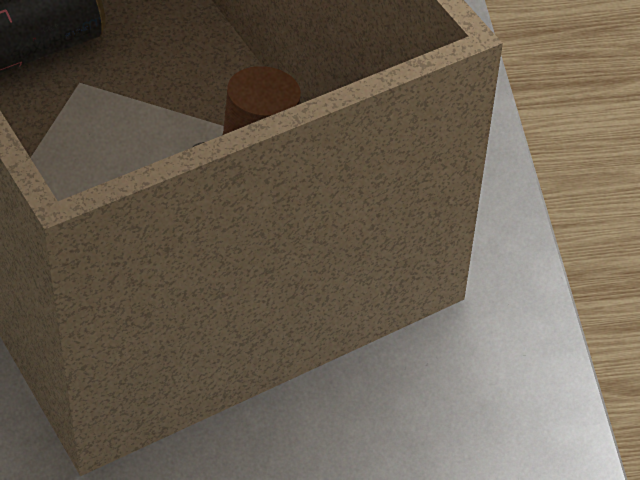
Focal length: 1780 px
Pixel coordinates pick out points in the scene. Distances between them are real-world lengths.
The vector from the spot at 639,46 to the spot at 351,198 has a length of 124.5cm.
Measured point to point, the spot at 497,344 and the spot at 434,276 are 6.0cm apart.
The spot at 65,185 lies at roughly 113.2cm from the camera.
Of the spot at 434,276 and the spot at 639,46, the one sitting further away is the spot at 639,46.
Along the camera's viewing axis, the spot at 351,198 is 95.3cm out.
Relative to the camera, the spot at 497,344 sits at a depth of 107.5cm.
